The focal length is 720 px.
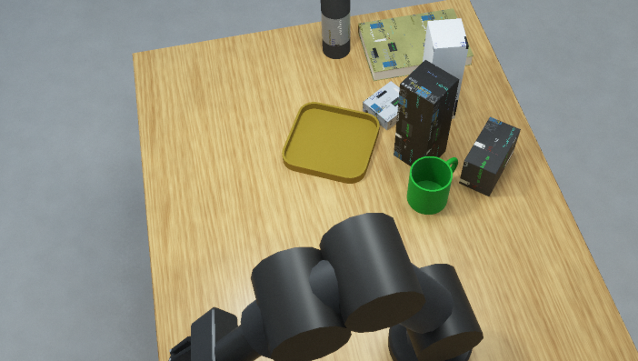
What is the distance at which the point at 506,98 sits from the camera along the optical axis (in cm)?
145.6

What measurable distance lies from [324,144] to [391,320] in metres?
0.58

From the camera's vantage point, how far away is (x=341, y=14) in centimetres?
142.8

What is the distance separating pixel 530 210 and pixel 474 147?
15.5 centimetres

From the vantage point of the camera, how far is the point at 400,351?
1131 mm

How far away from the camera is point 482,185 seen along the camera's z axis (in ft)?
4.30

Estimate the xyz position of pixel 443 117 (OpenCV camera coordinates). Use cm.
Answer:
(22.2, -11.1, 126.5)

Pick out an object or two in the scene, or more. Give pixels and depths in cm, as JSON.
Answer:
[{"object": "mug", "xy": [430, 179], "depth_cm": 134.2}, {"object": "box", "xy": [424, 113], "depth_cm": 122.1}, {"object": "bottle", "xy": [335, 13], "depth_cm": 142.3}]

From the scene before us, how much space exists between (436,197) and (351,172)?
184 millimetres

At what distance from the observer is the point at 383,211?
1.32m

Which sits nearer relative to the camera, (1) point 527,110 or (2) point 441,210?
(2) point 441,210

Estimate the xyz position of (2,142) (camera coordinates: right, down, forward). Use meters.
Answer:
(-1.051, -0.127, 2.397)

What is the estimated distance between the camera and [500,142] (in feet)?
4.27

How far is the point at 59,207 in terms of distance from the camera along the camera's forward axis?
224.5 cm

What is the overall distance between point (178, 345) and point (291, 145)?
49.1cm

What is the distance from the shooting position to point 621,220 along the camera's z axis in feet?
7.05
